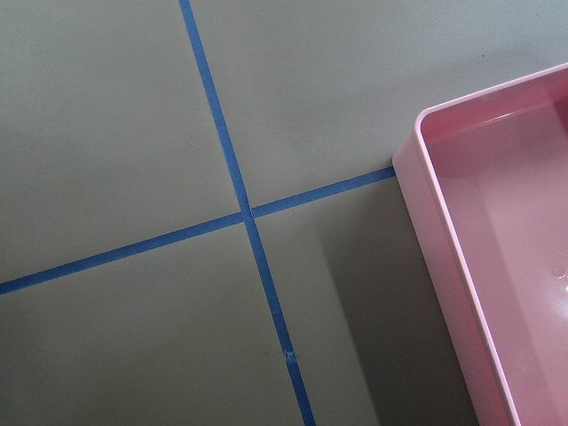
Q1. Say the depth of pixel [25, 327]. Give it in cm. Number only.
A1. 38.6

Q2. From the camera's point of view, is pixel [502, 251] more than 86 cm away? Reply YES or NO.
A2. NO

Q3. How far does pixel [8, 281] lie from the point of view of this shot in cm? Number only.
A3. 38.9

